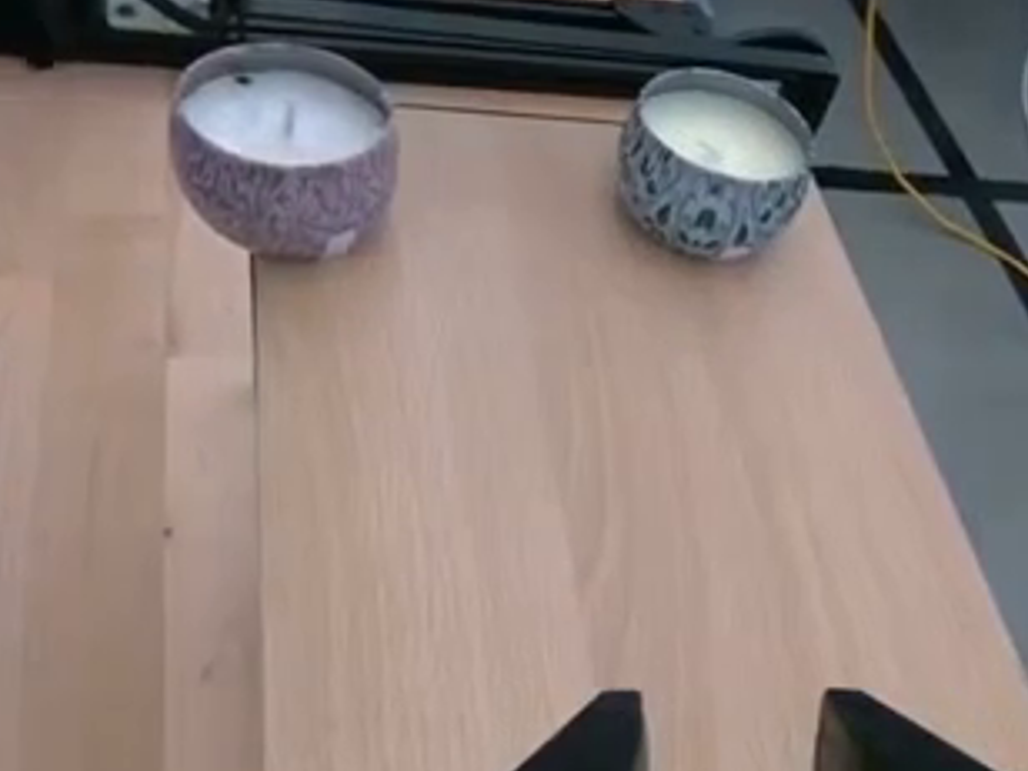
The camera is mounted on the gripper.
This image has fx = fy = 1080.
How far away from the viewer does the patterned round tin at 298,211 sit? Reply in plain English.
From where the picture was taken, the patterned round tin at 298,211 is about 30.0 centimetres away.
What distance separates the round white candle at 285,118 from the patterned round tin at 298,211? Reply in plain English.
Straight-line distance, the round white candle at 285,118 to the patterned round tin at 298,211: 2.7 centimetres.
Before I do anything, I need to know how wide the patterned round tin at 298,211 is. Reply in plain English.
The patterned round tin at 298,211 is roughly 5.9 centimetres across.
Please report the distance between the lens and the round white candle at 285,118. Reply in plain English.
In camera coordinates, the round white candle at 285,118 has a depth of 30.0 centimetres.
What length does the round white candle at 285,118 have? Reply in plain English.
Measured along its longest side, the round white candle at 285,118 is about 5.3 centimetres.
